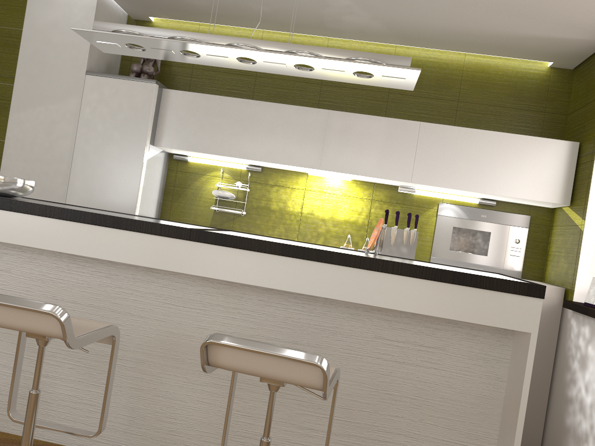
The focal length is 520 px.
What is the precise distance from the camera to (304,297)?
2361 mm

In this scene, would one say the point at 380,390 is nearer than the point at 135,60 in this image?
Yes

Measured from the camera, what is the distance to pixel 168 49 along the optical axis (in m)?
2.57

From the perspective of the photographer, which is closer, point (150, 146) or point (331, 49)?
point (331, 49)

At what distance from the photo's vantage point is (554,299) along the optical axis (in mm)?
3329

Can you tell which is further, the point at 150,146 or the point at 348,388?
the point at 150,146

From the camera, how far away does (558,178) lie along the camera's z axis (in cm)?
346

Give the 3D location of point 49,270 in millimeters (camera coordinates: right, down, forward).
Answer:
(-1207, 230, 2504)

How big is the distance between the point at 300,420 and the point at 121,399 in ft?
2.81

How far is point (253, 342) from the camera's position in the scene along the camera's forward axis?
1.54m

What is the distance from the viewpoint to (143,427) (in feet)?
7.98

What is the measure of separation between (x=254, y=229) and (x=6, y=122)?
6.50 feet

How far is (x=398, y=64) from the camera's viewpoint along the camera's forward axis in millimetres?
2412

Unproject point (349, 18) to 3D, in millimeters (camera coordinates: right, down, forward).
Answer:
(354, -1393, 3506)

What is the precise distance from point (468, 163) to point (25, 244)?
2.73m

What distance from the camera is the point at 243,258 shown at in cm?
219

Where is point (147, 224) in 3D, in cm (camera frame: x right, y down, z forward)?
(-65, 1, 223)

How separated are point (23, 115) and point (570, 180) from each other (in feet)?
12.7

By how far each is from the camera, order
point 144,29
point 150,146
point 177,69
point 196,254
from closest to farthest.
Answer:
1. point 196,254
2. point 144,29
3. point 150,146
4. point 177,69

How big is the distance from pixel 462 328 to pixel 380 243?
1.53 meters

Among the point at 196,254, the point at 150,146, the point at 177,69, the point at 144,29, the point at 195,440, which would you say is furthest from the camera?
the point at 177,69

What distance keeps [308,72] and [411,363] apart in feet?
4.87

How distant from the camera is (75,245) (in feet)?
7.46
